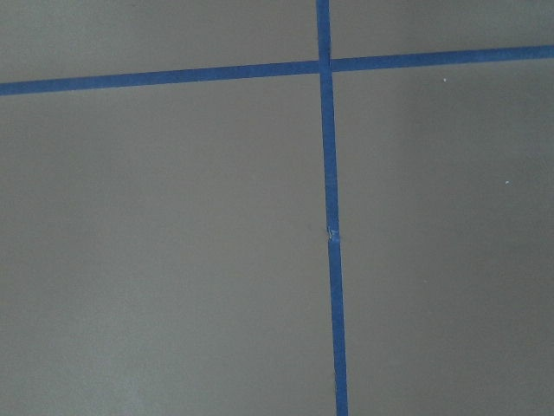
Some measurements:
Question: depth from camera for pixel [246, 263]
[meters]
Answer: Pixel [246, 263] sits 0.336 m from the camera.

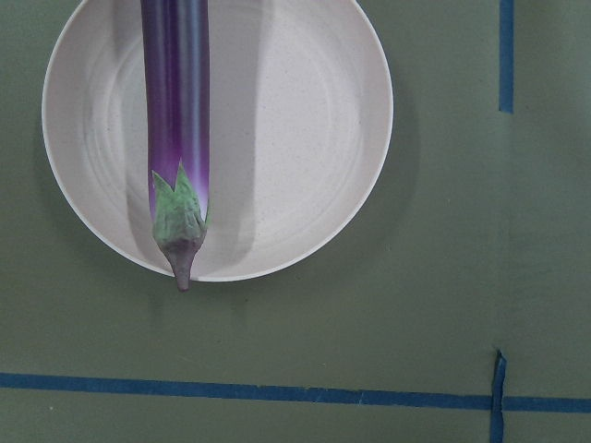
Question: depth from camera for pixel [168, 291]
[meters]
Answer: Pixel [168, 291] sits 0.299 m from the camera.

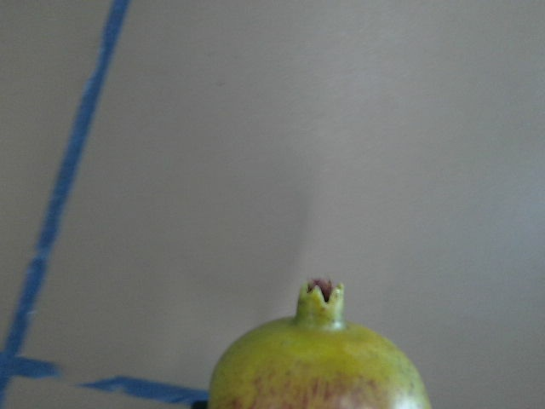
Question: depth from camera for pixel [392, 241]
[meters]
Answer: Pixel [392, 241] sits 0.265 m from the camera.

